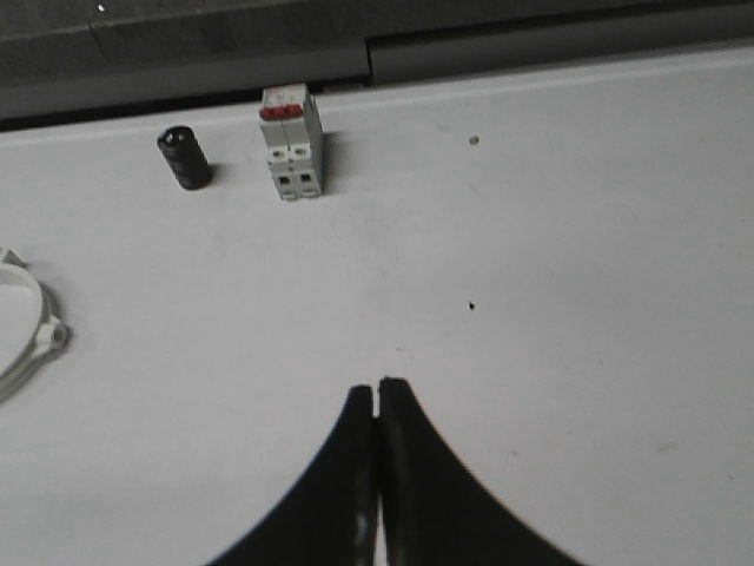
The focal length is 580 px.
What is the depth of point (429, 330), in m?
0.388
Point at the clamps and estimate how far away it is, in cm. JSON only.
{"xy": [35, 326], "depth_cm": 40.8}
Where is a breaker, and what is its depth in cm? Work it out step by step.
Pixel: (290, 143)
Opposite edges: (283, 86), (305, 197)
Size in the image = √((305 - 283)² + (197 - 86)²) = 113 px
Actual size ≈ 8.8 cm
Depth = focal length · actual size / size in the image = 580 · 8.8 / 113 = 45.2 cm
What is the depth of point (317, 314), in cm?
40.9
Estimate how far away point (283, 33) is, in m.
0.499
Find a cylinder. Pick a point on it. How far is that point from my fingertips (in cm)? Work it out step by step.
Where the fingertips would meet: pixel (388, 428), depth ≈ 11.7 cm
Cylinder: pixel (186, 157), depth ≈ 47.8 cm
Ahead = object depth - fingertip depth = 47.8 - 11.7 = 36.1 cm
Right of the fingertips ≈ -15.6 cm
Down from the fingertips ≈ -12.4 cm
Straight-line distance = √(ahead² + right² + down²) = √(36.1² + (-15.6)² + (-12.4)²) = 41.2 cm
